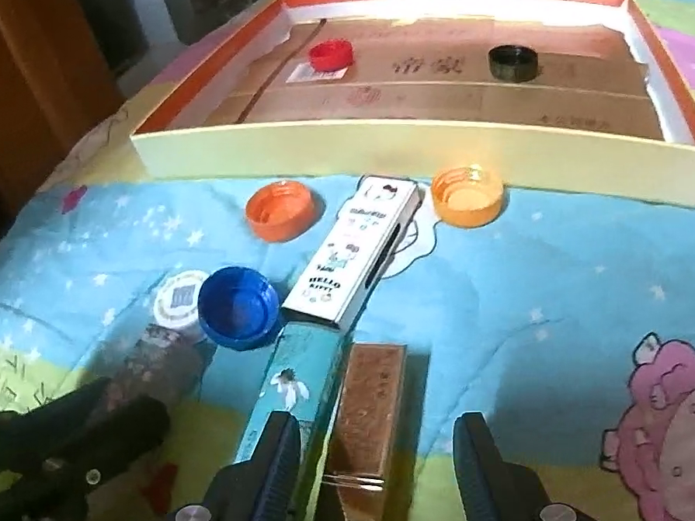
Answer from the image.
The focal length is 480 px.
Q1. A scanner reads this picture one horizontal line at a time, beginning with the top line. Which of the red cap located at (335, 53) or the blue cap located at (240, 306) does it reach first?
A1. The red cap

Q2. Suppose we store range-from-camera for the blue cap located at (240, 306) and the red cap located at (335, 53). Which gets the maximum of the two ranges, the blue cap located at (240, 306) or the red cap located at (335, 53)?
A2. The red cap

